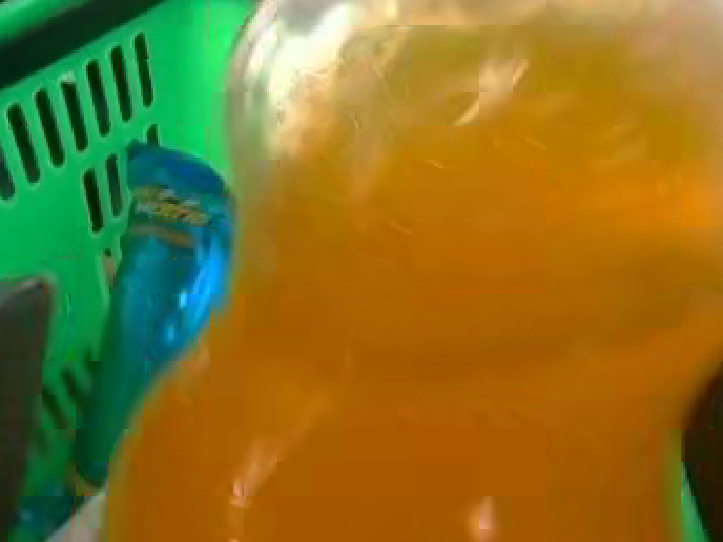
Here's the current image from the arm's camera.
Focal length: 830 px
Operator: Between point (80,179) and point (15,345), which is further from where the shot was taken?
Robot: point (80,179)
Operator: How much distance separates the camera from point (68,1)? Round it.
Robot: 30 cm
Operator: Find the distance between point (139,139) and point (104,122). Round it.
Robot: 2 cm
Operator: Q: distance between point (62,183) and point (89,87)? Round it.
Robot: 4 cm
Operator: How far away does point (139,139) sit from the point where this was shot? Round it.
Robot: 35 cm
Operator: Estimate the camera's range to point (89,87). Round it.
Robot: 32 cm
Operator: Point (104,122) is less than 10 cm from camera, true? True or false?
Robot: false
Operator: Depth estimate for point (62,183), please. Round it.
Robot: 33 cm
